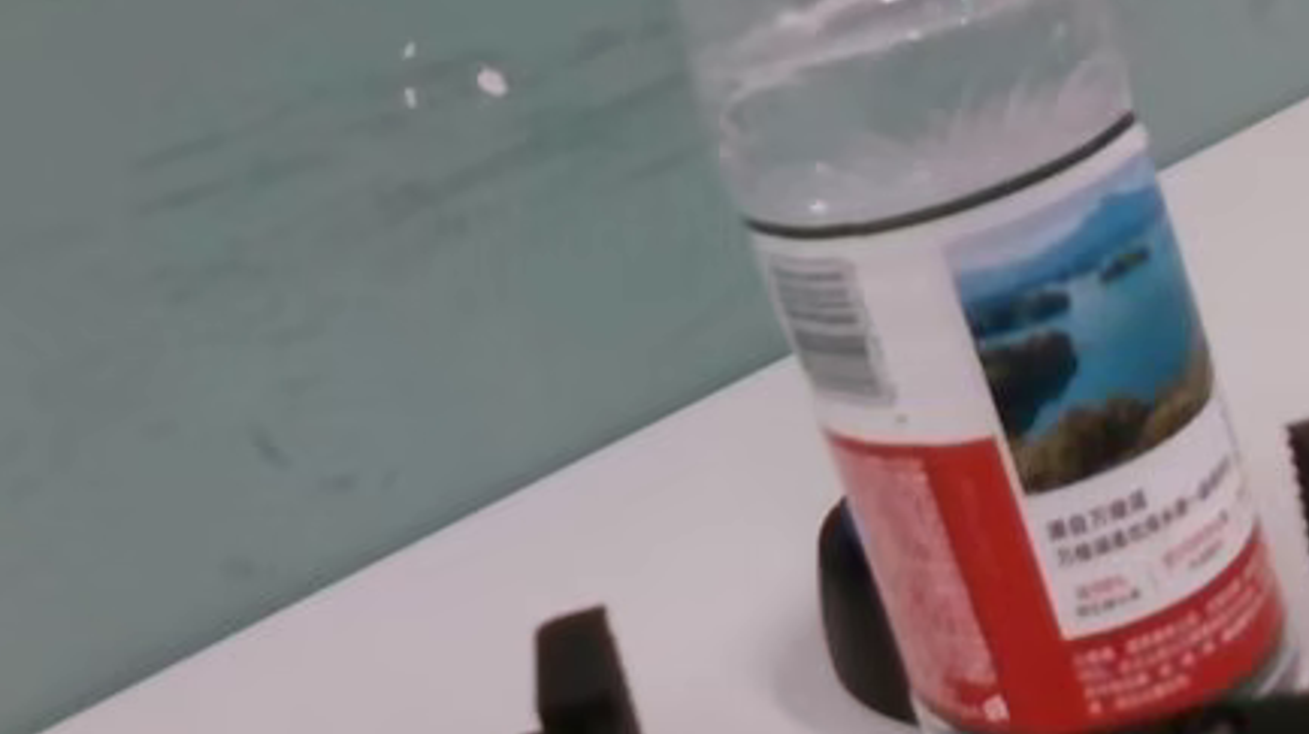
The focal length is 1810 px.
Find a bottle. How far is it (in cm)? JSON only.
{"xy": [911, 86], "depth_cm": 26.2}
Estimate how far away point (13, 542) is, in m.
0.52
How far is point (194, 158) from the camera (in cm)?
52.6
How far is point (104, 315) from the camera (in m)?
0.52
